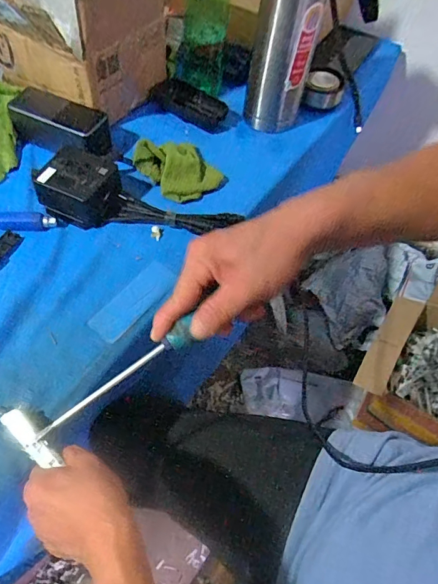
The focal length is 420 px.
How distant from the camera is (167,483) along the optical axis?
0.48 metres

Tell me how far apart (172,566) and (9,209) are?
77.4 centimetres

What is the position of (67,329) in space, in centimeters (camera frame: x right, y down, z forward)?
(-16.3, 4.2, 43.5)

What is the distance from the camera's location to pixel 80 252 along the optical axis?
49.7 centimetres

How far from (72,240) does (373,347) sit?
72.5cm

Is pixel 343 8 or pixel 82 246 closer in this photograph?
pixel 82 246

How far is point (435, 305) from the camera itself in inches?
39.98

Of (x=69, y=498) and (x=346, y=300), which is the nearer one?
(x=69, y=498)

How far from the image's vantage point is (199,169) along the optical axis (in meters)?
0.57

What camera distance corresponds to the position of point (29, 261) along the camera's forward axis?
1.572 ft

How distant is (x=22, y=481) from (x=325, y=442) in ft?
1.07

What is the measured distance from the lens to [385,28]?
835 millimetres

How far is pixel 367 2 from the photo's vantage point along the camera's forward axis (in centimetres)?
59.2

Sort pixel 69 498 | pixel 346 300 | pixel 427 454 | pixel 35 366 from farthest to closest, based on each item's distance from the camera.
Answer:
1. pixel 346 300
2. pixel 427 454
3. pixel 35 366
4. pixel 69 498

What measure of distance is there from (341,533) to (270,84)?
0.54 meters

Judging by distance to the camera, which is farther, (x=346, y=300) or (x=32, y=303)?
(x=346, y=300)

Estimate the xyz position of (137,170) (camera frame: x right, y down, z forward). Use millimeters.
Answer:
(-110, -155, 576)

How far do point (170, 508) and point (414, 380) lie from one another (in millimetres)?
704

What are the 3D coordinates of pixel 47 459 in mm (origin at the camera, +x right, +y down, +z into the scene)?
(-150, 146, 335)

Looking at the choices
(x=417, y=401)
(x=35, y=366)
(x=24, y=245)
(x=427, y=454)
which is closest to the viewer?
(x=35, y=366)

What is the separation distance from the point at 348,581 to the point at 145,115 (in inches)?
24.29

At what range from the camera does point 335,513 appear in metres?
0.39

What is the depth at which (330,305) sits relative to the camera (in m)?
1.08
